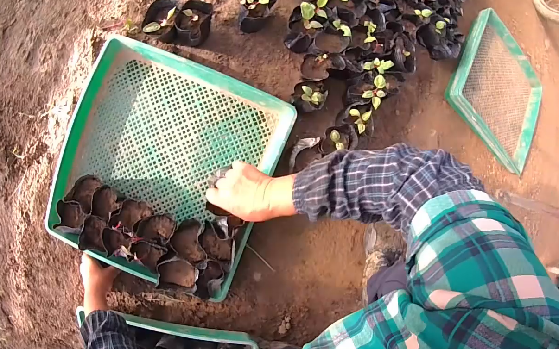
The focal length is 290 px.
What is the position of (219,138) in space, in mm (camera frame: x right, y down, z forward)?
(-122, -73, 566)

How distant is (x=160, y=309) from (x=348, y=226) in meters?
0.492

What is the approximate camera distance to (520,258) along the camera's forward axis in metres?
0.143

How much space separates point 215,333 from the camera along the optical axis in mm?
525

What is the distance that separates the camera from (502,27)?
70.4 centimetres

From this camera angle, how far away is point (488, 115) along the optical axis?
0.746 metres

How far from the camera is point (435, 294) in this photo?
16.4cm

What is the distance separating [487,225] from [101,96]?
669mm

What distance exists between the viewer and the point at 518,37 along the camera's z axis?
0.858 metres

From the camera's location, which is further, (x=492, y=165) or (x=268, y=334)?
(x=492, y=165)

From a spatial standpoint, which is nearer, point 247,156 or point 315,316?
point 247,156

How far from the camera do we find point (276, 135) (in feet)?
1.880

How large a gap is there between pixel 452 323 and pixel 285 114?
486mm

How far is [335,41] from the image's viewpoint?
1.847ft

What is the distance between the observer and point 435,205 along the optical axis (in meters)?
0.243

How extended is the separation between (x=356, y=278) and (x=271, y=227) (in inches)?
10.22

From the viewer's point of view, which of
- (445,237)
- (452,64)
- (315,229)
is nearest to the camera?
(445,237)

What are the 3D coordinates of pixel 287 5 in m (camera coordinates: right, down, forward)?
(0.010, -0.400, 0.591)

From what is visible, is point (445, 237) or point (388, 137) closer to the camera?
point (445, 237)

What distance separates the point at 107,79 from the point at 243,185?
385 millimetres

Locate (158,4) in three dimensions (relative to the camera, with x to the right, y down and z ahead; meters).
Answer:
(-0.247, -0.336, 0.457)

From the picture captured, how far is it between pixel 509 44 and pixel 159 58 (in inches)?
45.80

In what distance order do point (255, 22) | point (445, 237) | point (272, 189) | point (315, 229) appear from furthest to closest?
point (315, 229), point (255, 22), point (272, 189), point (445, 237)
